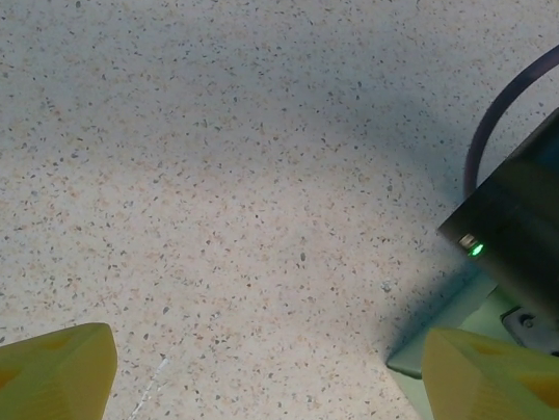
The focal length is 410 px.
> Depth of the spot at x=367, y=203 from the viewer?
29.6 cm.
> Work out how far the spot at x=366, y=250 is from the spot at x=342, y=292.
3.5 cm.
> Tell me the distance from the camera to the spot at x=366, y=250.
28.9 cm.
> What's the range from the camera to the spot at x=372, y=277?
28.7 cm.
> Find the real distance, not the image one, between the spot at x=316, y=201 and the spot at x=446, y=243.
10.5 cm.
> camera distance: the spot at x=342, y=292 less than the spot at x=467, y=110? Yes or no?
Yes.
